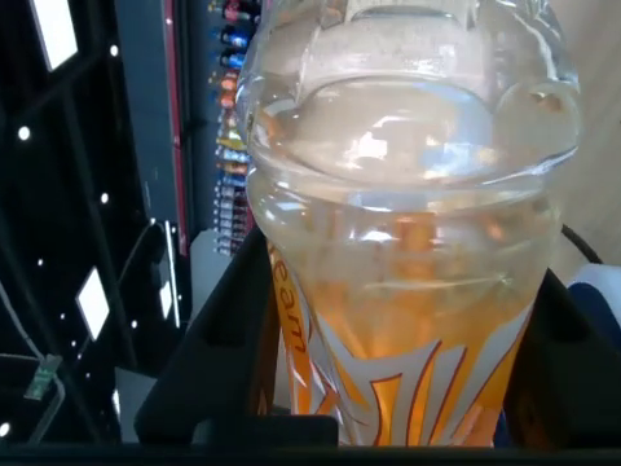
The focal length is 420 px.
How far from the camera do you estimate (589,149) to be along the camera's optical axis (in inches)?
9.78

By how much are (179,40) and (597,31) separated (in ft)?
6.121

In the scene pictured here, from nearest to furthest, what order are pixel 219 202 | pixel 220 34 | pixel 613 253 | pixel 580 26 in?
pixel 613 253, pixel 580 26, pixel 220 34, pixel 219 202

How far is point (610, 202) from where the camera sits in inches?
8.89

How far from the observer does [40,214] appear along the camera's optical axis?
3285 mm

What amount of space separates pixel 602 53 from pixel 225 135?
6.292 feet

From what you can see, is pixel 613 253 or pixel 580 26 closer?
pixel 613 253

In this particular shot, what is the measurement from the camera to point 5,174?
2.959 m

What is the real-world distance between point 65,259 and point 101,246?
1.211ft

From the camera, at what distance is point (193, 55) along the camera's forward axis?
74.46 inches

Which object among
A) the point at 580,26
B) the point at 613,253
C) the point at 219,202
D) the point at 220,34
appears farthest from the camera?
the point at 219,202

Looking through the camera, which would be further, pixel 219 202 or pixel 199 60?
pixel 219 202

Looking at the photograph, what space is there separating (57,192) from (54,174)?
14.1cm

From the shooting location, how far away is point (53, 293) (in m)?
3.577

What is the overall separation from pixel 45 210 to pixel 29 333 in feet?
3.182

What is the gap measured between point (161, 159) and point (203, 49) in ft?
1.971

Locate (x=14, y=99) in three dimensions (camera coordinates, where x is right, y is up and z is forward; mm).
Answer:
(-1853, 846, 2861)

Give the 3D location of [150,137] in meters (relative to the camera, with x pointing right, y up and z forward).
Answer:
(-0.763, 0.458, 2.131)

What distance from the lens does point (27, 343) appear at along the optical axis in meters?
3.456

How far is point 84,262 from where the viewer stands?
3815 millimetres

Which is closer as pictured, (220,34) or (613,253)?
(613,253)

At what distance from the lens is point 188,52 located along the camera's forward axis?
188.8 centimetres

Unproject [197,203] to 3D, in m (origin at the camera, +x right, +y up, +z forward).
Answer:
(-0.594, 0.154, 2.330)
